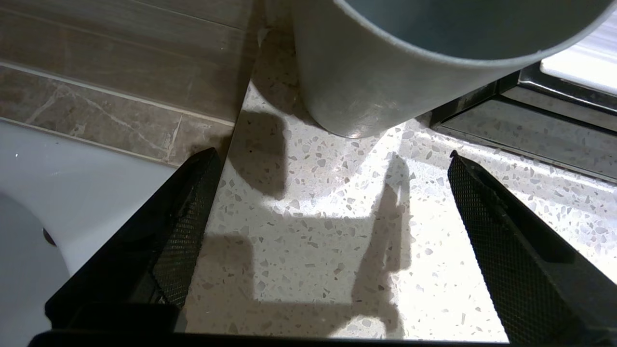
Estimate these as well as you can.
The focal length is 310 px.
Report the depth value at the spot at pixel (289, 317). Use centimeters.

Approximately 16.0 cm.

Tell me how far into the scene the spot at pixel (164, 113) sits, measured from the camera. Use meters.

I'd estimate 0.436 m.

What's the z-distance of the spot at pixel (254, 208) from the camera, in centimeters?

The camera is 16.4 cm from the spot at pixel (254, 208).

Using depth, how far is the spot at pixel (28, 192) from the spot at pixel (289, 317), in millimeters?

It's about 413 mm.

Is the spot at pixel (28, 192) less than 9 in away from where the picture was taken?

nope

